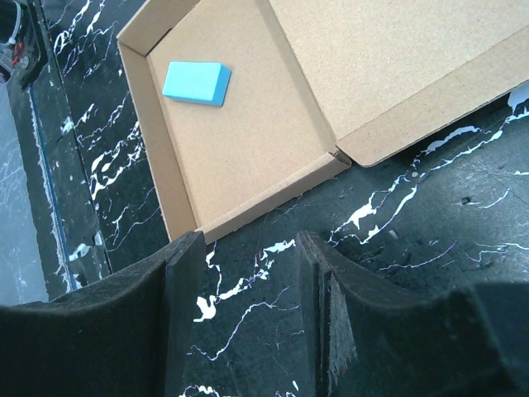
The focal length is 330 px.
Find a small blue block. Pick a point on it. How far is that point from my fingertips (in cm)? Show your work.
Where the fingertips would meet: at (247, 238), depth: about 14.9 cm
Small blue block: at (192, 82), depth: about 25.3 cm
Ahead = object depth - fingertip depth = 25.3 - 14.9 = 10.4 cm
Right of the fingertips: about -4.9 cm
Down from the fingertips: about -11.0 cm
Straight-line distance = sqrt(ahead^2 + right^2 + down^2) = sqrt(10.4^2 + (-4.9)^2 + (-11.0)^2) = 15.9 cm
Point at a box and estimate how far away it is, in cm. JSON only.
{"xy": [339, 82], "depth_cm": 16.9}
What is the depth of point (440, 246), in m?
0.17
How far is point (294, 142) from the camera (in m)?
0.22
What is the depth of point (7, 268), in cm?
44.8
